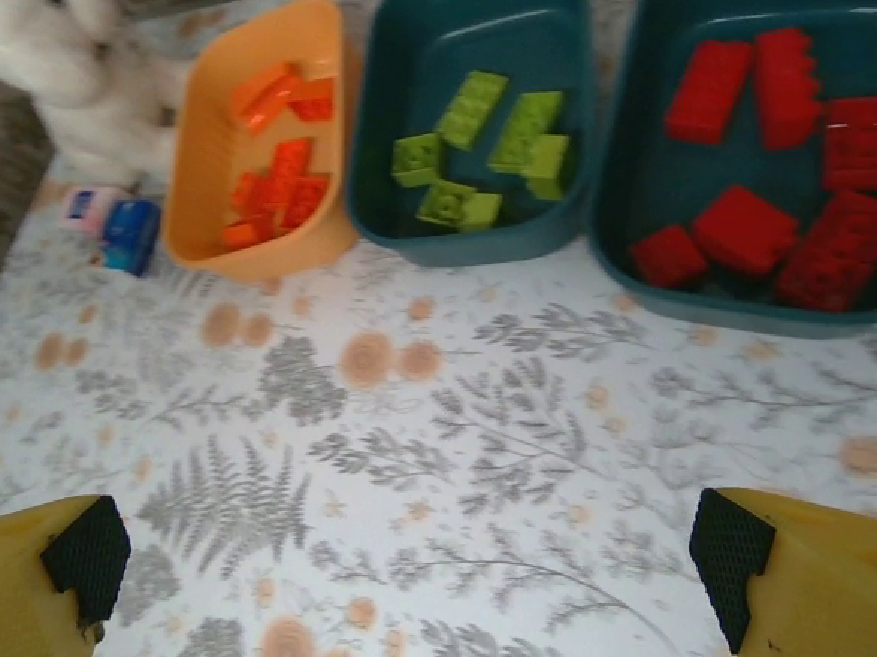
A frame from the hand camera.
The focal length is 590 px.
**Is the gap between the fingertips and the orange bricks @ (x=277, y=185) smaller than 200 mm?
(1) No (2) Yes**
1

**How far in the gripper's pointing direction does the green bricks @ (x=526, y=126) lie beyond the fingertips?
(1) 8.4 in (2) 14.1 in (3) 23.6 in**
2

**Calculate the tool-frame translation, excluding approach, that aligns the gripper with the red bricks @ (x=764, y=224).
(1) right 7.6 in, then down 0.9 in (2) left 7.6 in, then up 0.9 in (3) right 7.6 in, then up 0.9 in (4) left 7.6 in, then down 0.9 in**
1

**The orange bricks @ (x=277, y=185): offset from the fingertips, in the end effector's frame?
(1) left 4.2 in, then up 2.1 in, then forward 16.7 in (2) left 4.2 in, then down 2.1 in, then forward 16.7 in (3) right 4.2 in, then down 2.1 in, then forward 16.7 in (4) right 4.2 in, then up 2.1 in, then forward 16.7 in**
2

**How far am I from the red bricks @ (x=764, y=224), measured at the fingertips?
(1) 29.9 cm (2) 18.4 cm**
1

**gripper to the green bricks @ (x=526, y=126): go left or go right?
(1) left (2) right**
2

